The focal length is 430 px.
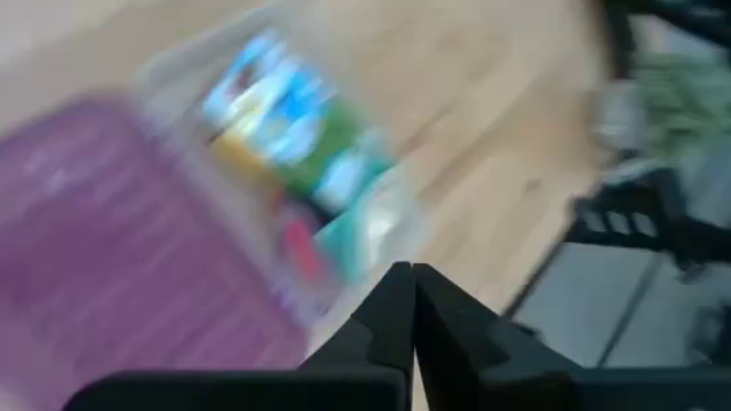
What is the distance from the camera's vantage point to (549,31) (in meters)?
0.522

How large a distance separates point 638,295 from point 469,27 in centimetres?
246.1

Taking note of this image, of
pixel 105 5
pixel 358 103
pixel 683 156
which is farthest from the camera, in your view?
pixel 683 156

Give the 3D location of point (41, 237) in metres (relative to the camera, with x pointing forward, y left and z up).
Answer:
(0.245, 0.183, -0.018)

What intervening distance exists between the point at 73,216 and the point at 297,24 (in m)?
0.205

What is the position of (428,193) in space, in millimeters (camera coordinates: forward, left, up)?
(414, -60, 11)

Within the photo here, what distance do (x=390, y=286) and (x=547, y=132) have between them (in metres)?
0.497

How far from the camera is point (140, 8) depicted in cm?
27.4

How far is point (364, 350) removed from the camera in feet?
0.208

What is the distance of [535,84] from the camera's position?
50.8cm

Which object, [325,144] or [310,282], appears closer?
[325,144]

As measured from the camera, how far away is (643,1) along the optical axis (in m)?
0.546

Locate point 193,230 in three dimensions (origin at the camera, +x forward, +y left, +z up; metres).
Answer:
(0.290, 0.115, -0.017)

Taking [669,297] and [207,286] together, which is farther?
[669,297]

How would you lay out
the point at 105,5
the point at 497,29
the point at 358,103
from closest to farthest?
the point at 105,5, the point at 358,103, the point at 497,29

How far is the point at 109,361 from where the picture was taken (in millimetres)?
264

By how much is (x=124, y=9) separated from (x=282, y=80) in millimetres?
104

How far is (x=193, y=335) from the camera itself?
0.955ft

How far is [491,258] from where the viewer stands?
466 mm

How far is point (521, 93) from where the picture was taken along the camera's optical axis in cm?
49.2

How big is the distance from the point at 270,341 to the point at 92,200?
0.153m

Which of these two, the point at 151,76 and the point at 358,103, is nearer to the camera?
the point at 151,76

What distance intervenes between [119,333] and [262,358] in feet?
0.324
